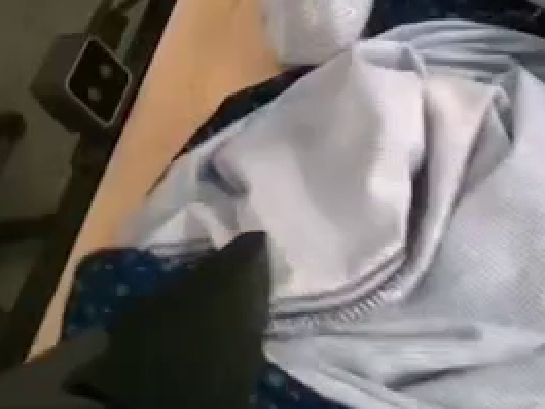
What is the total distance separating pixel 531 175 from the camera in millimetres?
243

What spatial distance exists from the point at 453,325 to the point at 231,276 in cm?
16.0

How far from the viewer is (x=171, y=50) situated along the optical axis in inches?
18.66

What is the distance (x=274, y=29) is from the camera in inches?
16.86

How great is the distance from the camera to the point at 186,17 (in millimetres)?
486

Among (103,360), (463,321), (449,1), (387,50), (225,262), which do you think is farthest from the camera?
(449,1)

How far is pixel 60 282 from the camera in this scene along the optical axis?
0.422m

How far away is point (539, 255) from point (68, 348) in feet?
0.647

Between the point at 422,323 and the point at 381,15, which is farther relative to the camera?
the point at 381,15

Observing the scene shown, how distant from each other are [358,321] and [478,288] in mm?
44

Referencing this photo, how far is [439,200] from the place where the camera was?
0.805 ft

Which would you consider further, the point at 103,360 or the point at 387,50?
the point at 387,50

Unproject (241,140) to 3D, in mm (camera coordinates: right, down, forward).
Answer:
(-12, -28, 295)

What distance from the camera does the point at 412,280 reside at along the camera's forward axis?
0.787 ft

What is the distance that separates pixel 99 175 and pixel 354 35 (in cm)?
18.9

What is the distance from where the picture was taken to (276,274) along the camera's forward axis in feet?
0.806

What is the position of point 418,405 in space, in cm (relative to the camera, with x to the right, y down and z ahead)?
(4.9, 6.7, 22.2)

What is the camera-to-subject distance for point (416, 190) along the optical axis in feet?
0.828

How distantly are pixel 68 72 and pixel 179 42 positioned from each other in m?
0.090

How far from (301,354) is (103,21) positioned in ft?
1.012

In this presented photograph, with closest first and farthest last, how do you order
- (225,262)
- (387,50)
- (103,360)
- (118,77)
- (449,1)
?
(103,360) → (225,262) → (387,50) → (449,1) → (118,77)

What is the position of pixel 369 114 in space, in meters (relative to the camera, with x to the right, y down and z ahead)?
(0.038, -0.035, 0.256)

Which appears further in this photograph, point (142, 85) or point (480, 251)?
point (142, 85)
